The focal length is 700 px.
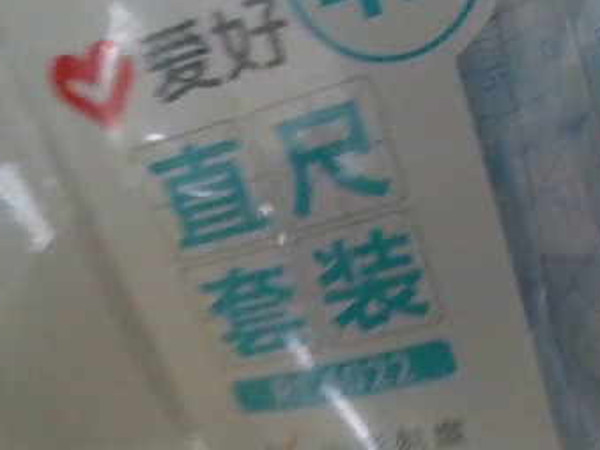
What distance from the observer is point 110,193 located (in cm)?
9.3

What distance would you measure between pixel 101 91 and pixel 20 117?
0.038 feet

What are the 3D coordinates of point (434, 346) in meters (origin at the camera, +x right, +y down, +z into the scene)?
(0.018, 0.016, 0.092)

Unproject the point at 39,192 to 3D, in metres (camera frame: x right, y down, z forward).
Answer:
(-0.034, -0.004, 0.094)

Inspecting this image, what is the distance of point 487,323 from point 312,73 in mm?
39

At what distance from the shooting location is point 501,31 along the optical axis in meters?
0.079

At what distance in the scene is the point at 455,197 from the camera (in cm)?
8.6

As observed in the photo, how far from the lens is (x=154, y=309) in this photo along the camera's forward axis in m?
0.097

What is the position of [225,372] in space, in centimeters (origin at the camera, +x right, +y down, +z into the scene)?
(-1.0, 2.1, 9.8)

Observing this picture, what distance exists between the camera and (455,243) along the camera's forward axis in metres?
0.088

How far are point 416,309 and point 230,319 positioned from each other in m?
0.025

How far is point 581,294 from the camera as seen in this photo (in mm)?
87

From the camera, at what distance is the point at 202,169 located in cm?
9.0

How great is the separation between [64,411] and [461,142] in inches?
2.71

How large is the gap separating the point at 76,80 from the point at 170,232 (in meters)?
0.022

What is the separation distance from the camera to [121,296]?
97 mm

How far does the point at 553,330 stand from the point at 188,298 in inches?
1.93

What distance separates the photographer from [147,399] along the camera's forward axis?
10.2 cm
